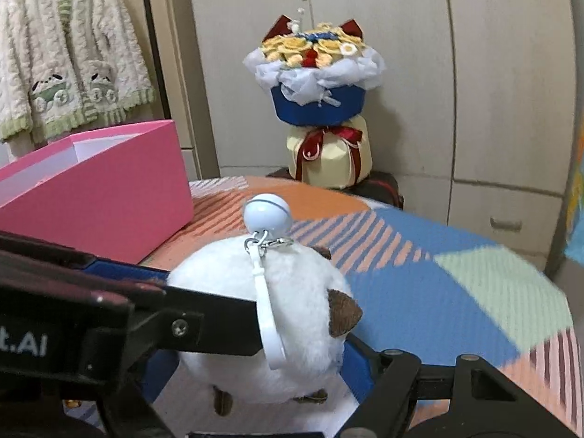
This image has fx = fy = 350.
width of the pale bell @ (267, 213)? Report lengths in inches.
0.7 in
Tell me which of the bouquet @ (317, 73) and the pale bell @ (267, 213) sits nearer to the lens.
the pale bell
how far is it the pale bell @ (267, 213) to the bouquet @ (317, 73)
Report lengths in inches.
21.6 in
